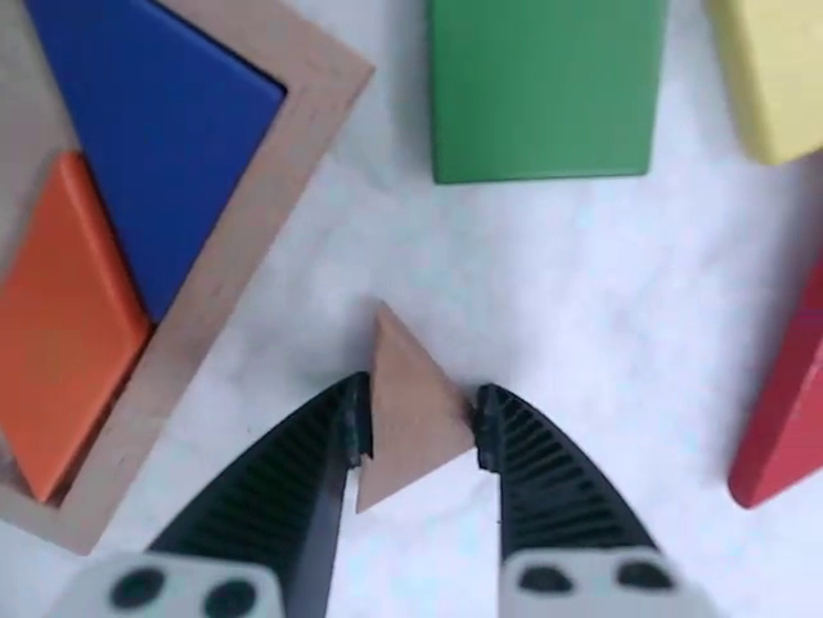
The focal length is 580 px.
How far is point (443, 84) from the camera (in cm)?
8.8
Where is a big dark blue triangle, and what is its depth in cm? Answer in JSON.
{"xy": [156, 129], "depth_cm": 9.2}
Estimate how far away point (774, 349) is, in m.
0.114
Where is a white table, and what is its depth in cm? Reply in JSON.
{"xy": [579, 285], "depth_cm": 11.0}
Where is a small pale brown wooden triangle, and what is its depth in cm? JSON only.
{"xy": [408, 410], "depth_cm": 11.4}
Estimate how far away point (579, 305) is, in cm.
11.1
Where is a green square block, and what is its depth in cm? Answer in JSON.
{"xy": [540, 84], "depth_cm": 8.7}
